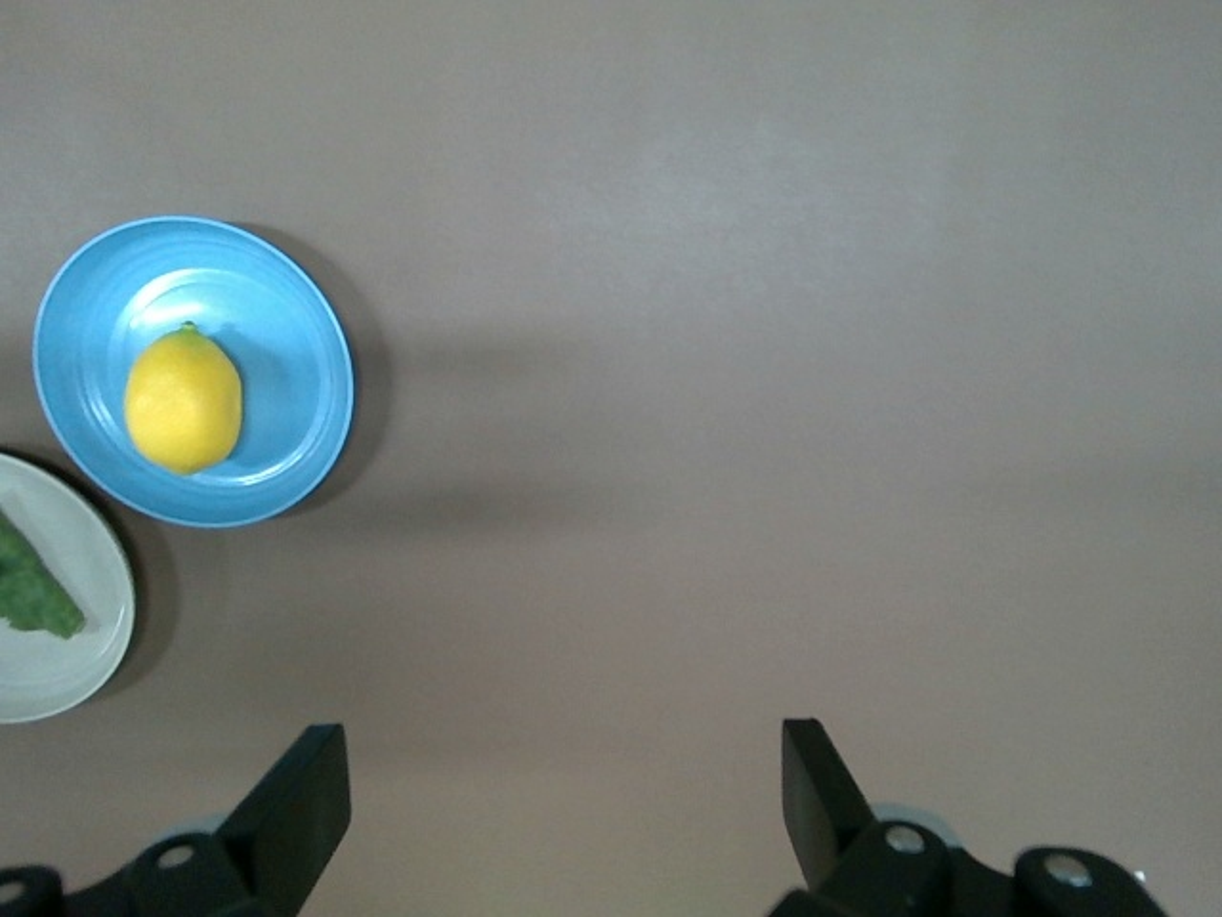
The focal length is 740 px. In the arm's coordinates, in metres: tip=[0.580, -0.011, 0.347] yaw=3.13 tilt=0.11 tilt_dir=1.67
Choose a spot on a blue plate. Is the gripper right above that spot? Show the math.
Blue plate: at (155, 276)
Where the gripper would land: (587, 431)
Gap right in the image: about -0.272 m
Gap up in the image: about 0.108 m
Image right, in the arm's axes = (cos(yaw), sin(yaw)) = (cos(3.13), sin(3.13)) = (-1.000, 0.012)
Image up, in the arm's axes = (-sin(yaw), cos(yaw)) = (-0.012, -1.000)
Move = gap right * image right + gap up * image up = -0.272 * (-1.000, 0.012) + 0.108 * (-0.012, -1.000) = (0.271, -0.111) m
Target = tip + move = (0.580, -0.011) + (0.271, -0.111) = (0.851, -0.122) m
Length of the move = sqrt(0.271^2 + (-0.111)^2) = 0.293 m
Lined up (within 0.02 m)? 0.293 >= 0.02, so no
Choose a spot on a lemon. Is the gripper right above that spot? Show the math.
Lemon: at (184, 386)
Where the gripper would land: (587, 431)
Gap right in the image: about -0.237 m
Gap up in the image: about 0.043 m
Image right, in the arm's axes = (cos(yaw), sin(yaw)) = (cos(3.13), sin(3.13)) = (-1.000, 0.012)
Image up, in the arm's axes = (-sin(yaw), cos(yaw)) = (-0.012, -1.000)
Move = gap right * image right + gap up * image up = -0.237 * (-1.000, 0.012) + 0.043 * (-0.012, -1.000) = (0.236, -0.046) m
Target = tip + move = (0.580, -0.011) + (0.236, -0.046) = (0.816, -0.057) m
Length of the move = sqrt(0.236^2 + (-0.046)^2) = 0.240 m
Lined up (within 0.02 m)? 0.240 >= 0.02, so no
